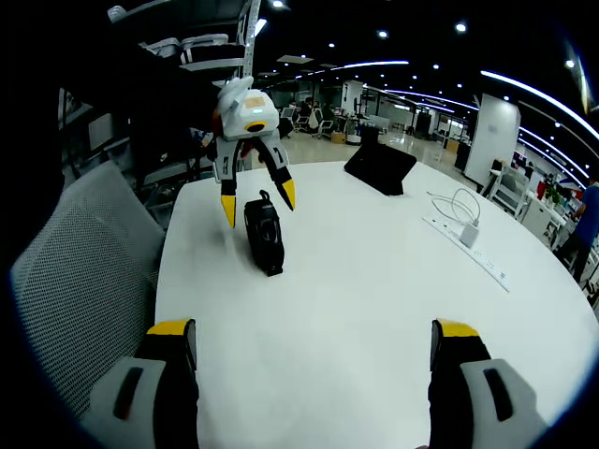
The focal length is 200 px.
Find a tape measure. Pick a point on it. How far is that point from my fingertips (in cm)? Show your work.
Where the fingertips would meet: pixel (313, 320), depth: about 12.5 cm
Tape measure: pixel (264, 233), depth: about 26.5 cm
Ahead = object depth - fingertip depth = 26.5 - 12.5 = 14.0 cm
Right of the fingertips: about -6.2 cm
Down from the fingertips: about -5.7 cm
Total distance = sqrt(ahead^2 + right^2 + down^2) = sqrt(14.0^2 + (-6.2)^2 + (-5.7)^2) = 16.3 cm
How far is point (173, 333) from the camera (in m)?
0.074
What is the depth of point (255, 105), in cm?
19.7
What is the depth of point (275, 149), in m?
0.274
